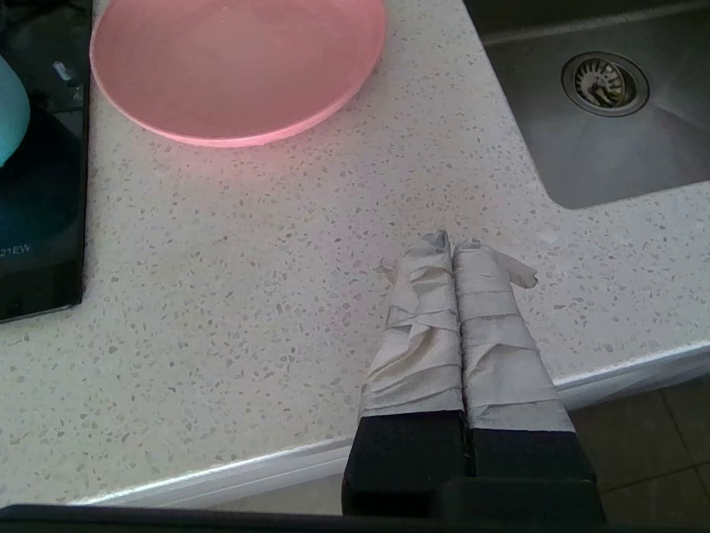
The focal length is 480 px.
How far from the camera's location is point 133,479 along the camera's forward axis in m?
0.246

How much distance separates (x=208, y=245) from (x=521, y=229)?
193mm

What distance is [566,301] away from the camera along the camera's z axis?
0.273m

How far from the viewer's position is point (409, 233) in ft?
0.976

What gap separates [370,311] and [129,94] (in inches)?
8.36

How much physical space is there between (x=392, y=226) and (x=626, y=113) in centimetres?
43.8

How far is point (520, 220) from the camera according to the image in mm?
298

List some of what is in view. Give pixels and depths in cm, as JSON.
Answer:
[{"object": "black cooktop", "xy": [7, 245], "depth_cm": 30.6}]

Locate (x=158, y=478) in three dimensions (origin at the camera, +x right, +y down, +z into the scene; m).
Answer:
(-0.097, 0.105, 0.245)

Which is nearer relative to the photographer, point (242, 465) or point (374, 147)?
point (242, 465)

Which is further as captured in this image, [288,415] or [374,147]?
[374,147]

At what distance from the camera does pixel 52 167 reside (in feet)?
1.081

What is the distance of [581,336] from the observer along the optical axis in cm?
26.3

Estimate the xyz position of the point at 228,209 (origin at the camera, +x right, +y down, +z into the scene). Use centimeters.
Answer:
(-7.8, -3.5, 31.2)

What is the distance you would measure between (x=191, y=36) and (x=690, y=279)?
0.384 meters

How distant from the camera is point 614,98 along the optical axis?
0.581m

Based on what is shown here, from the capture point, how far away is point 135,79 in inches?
13.32
